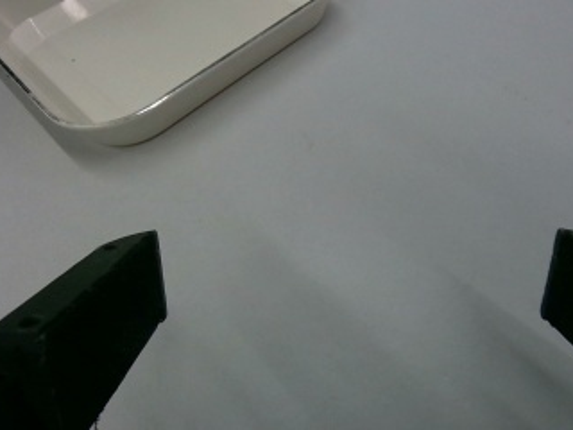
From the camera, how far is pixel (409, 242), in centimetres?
12.5 cm
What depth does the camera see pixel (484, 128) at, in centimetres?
14.7 cm
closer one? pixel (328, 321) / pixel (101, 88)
pixel (328, 321)
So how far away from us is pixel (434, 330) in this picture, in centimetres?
10.9 cm
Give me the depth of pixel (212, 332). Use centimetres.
11.9 cm
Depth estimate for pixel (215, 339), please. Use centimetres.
11.8 cm
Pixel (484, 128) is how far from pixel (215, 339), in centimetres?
12.5 cm
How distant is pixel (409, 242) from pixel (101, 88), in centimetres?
15.7 cm
